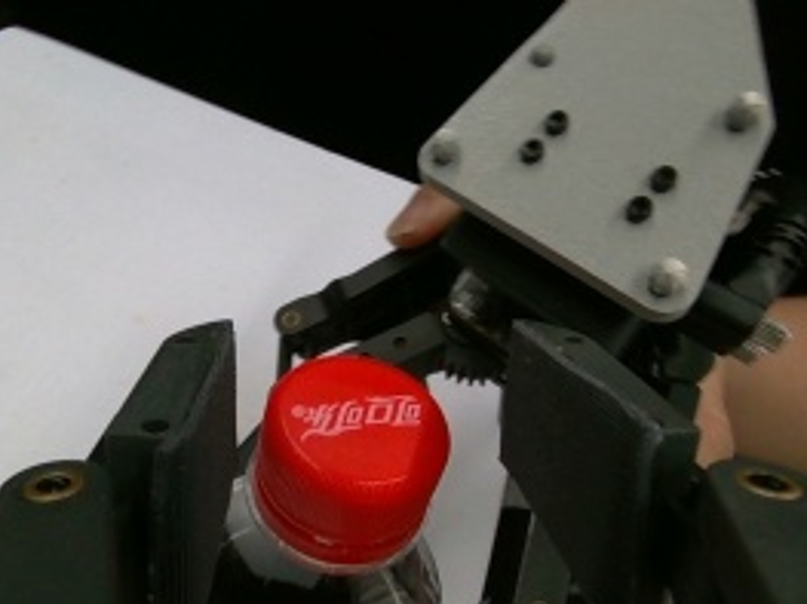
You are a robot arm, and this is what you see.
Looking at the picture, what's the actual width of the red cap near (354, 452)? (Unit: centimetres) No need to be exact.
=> Around 3 centimetres, I'd say.
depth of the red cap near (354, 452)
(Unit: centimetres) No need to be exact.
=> That's 10 centimetres.
